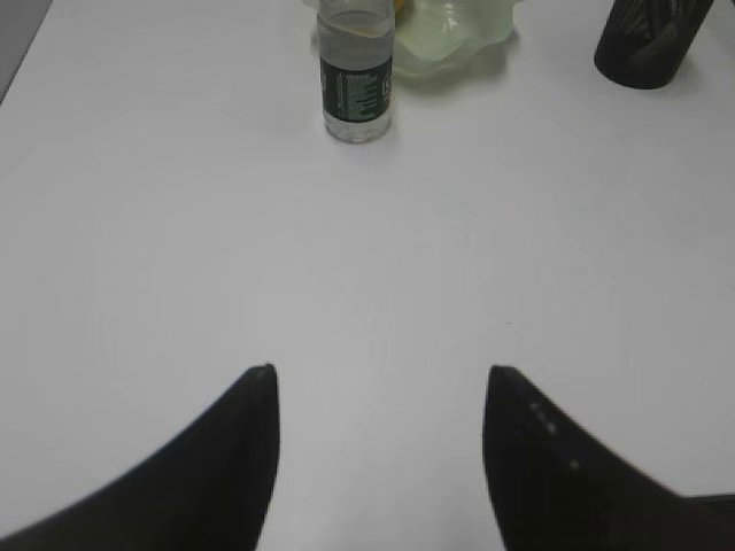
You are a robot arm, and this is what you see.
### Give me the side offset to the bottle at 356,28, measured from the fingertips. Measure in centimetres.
left: 1.3

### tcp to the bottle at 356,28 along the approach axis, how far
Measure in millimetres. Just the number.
342

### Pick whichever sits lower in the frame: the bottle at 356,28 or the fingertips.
the fingertips

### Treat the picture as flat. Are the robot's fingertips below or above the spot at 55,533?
above

